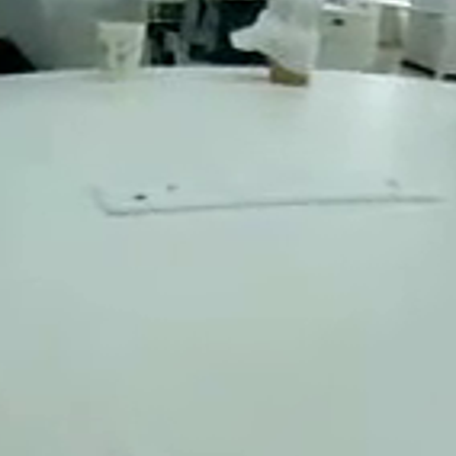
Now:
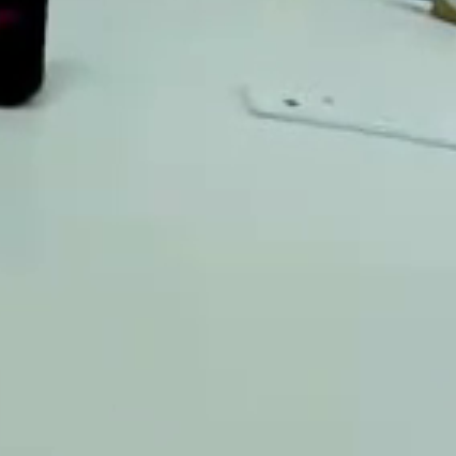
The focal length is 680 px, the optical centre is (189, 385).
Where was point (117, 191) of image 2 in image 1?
[3, 303]
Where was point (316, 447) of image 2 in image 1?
out of view
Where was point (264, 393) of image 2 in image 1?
[147, 440]
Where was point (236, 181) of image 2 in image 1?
[103, 275]
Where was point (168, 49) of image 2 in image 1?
[31, 168]
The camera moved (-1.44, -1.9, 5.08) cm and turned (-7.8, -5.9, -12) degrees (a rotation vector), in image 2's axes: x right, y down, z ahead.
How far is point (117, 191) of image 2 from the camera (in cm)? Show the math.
Match in image 1: (3, 303)
Lens distortion: too large to triangulate
Estimated depth ≈ 31.1 cm
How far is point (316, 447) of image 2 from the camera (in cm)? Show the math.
Match in image 1: out of view, so can't triangulate
Estimated depth ≈ 21.4 cm
